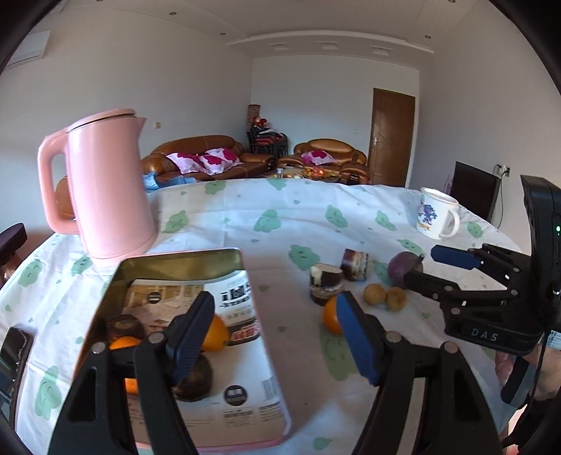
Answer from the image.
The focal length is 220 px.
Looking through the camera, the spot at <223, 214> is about 40 cm away.
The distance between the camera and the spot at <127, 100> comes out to 167 cm.
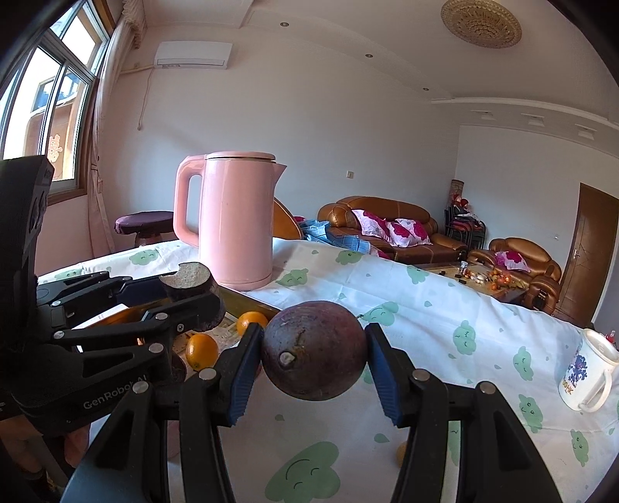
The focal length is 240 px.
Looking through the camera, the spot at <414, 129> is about 304 cm away.
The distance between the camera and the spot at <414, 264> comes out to 240 cm.
